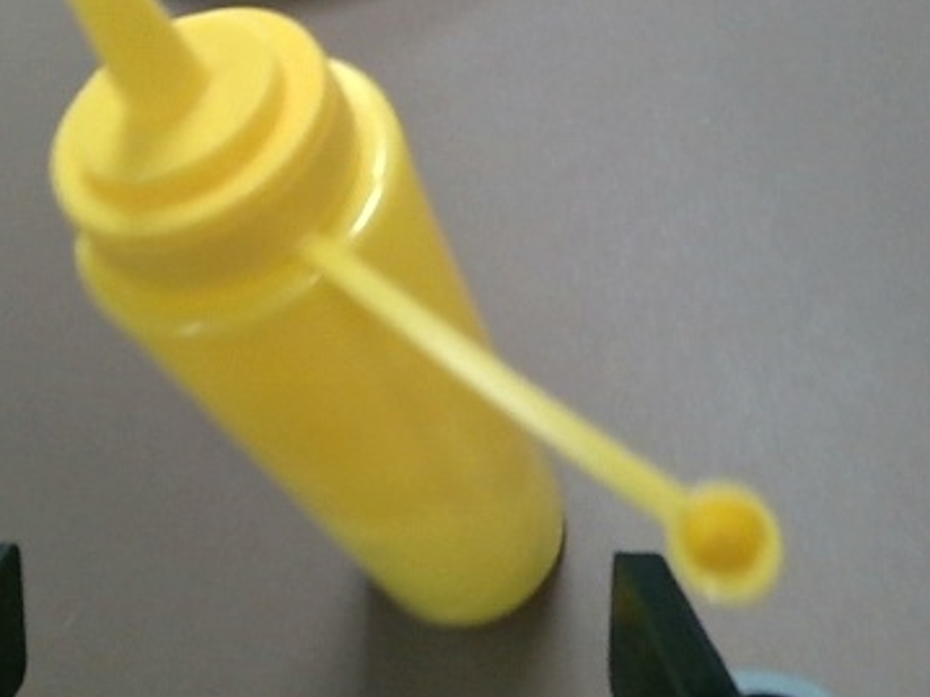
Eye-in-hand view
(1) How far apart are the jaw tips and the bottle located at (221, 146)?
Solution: about 8.5 cm
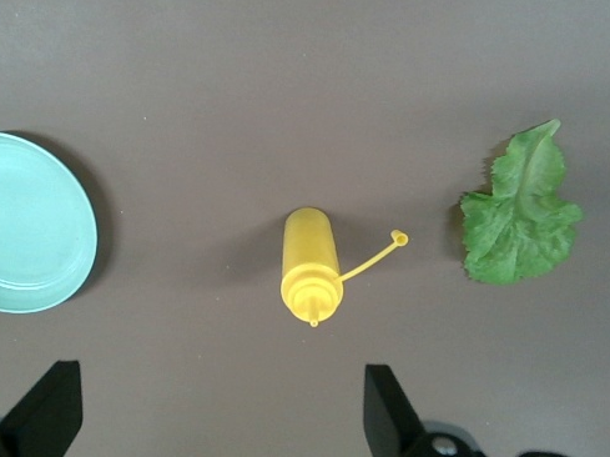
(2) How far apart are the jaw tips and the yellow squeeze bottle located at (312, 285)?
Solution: about 19.7 cm
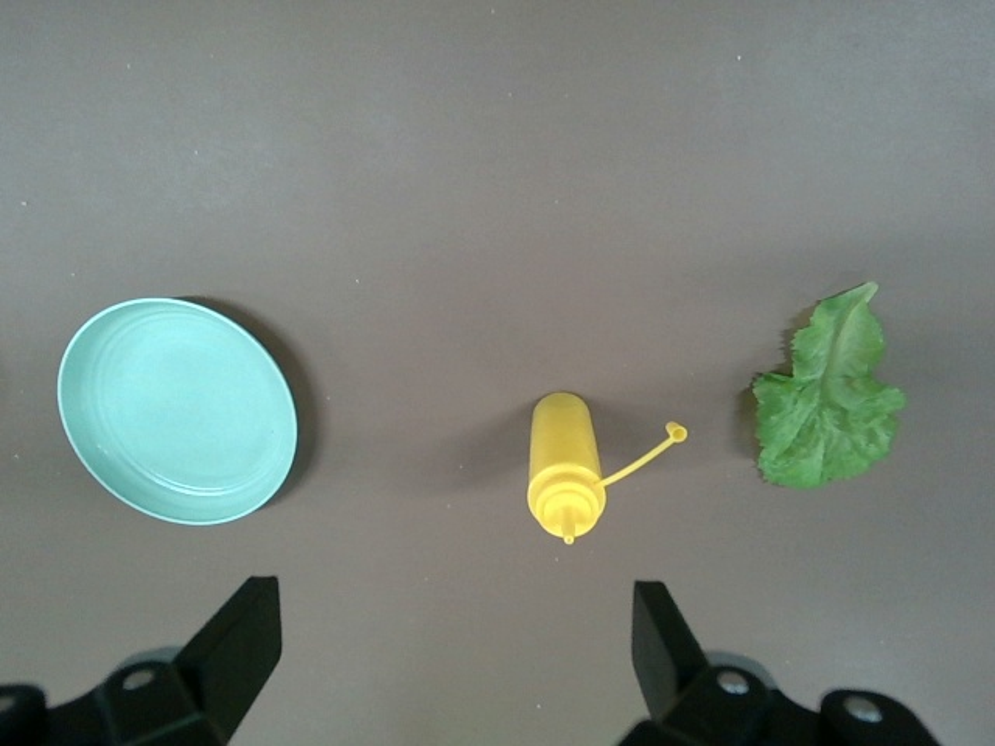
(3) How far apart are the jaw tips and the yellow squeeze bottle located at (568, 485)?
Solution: about 19.4 cm
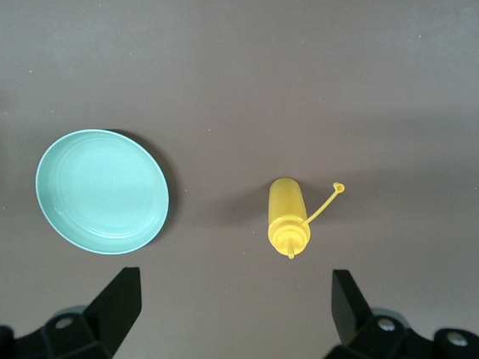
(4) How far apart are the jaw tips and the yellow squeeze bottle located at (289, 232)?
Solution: about 19.8 cm
